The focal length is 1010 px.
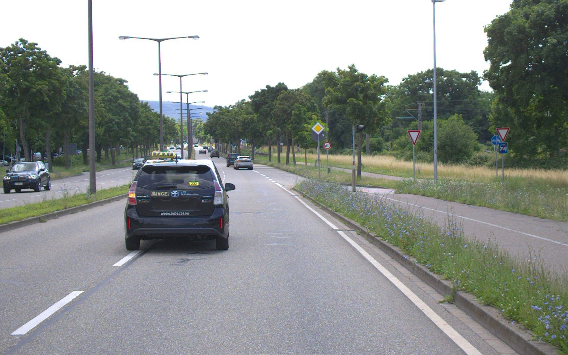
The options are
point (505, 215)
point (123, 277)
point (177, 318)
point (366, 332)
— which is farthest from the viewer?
point (505, 215)

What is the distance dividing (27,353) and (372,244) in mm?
11578

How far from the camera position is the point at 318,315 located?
1008 centimetres

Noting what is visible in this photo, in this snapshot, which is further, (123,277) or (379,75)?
(379,75)

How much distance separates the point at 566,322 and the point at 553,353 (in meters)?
0.40

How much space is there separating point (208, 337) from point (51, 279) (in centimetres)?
475

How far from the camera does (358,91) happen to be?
71006 millimetres

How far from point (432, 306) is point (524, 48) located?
4082cm

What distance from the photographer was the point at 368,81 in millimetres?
70765

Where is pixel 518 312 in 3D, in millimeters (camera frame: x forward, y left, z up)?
(8888, -2071, -1204)

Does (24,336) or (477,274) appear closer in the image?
(24,336)

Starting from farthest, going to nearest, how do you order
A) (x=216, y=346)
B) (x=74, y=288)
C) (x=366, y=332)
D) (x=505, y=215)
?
(x=505, y=215), (x=74, y=288), (x=366, y=332), (x=216, y=346)

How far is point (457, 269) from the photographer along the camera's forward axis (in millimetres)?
12080

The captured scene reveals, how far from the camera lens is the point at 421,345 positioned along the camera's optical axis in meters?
8.53

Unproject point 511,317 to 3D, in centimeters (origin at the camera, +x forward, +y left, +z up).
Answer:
(896, -203, -126)

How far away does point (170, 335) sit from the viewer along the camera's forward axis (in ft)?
29.5

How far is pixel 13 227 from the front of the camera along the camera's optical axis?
70.9 feet

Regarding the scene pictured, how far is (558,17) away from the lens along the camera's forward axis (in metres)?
48.0

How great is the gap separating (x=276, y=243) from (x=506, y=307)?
9951 millimetres

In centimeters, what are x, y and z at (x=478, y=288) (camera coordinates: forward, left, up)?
(1059, -205, -119)

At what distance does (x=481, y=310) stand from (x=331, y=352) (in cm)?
239

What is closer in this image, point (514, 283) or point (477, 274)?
point (514, 283)

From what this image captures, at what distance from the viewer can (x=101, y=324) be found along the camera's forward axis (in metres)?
9.50
